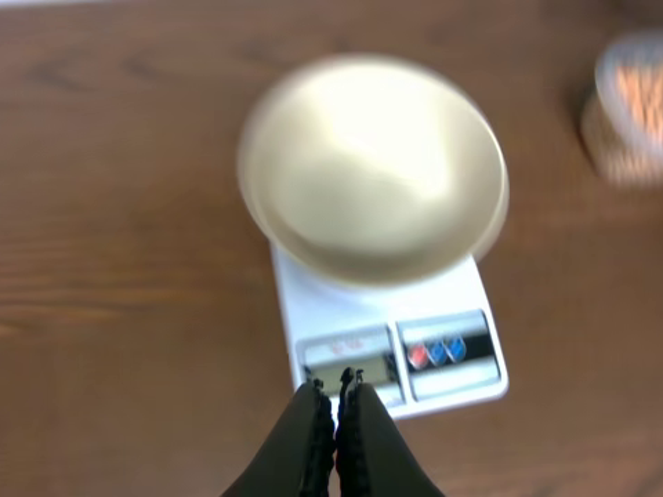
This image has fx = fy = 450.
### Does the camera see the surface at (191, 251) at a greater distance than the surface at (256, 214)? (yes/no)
Yes

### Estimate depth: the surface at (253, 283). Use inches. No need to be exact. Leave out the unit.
14

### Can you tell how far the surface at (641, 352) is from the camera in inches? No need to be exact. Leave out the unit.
14

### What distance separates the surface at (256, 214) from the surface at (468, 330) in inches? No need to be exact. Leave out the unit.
7

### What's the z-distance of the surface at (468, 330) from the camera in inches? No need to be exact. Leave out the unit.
13

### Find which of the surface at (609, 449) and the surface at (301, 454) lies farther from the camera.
surface at (609, 449)

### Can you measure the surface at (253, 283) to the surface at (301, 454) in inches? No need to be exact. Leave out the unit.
11

